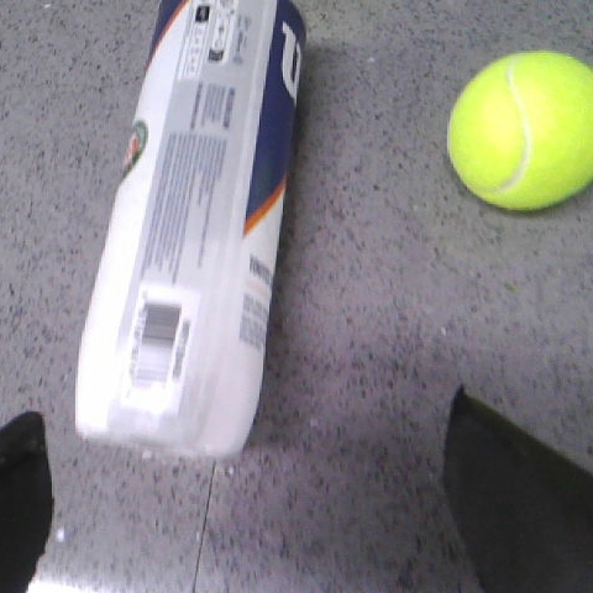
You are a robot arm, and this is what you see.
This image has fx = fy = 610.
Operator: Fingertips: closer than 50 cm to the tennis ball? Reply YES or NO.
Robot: YES
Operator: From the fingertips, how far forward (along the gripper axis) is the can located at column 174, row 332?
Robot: 9.9 cm
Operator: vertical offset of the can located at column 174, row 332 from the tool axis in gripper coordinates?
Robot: down: 2.2 cm
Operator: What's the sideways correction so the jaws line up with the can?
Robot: left: 2.6 cm
